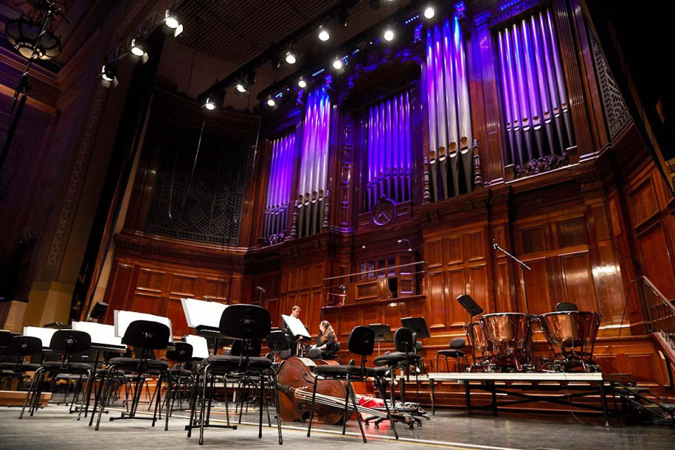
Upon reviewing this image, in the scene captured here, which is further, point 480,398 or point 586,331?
point 480,398

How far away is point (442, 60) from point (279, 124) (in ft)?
17.4

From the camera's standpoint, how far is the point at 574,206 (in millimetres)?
7309

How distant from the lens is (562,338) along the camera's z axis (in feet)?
16.2

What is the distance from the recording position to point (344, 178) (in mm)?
10766

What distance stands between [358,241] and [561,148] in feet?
14.9

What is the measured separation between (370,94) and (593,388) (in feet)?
27.4

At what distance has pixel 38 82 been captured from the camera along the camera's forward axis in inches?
451

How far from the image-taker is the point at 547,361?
17.4 ft

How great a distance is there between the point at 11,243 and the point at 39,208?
1.15 m

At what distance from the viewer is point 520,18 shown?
8.92 meters

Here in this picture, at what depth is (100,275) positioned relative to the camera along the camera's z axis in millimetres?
9898

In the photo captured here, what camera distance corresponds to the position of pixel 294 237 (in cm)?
1062

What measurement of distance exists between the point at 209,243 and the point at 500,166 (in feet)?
24.9

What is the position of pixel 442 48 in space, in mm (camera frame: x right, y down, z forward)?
(2265, -3796, 9414)

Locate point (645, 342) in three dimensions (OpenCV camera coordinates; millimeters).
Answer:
(4034, 1532, 5715)

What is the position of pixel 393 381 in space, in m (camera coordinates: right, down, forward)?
(0.64, 1.79, 5.00)

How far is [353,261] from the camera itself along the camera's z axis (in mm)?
10086

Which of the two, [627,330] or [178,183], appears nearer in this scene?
[627,330]

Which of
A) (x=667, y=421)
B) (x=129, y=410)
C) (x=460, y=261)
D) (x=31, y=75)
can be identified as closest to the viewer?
(x=667, y=421)

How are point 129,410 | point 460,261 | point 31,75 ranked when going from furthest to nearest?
point 31,75 → point 460,261 → point 129,410

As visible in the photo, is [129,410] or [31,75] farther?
[31,75]

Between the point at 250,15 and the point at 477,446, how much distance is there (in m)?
11.1
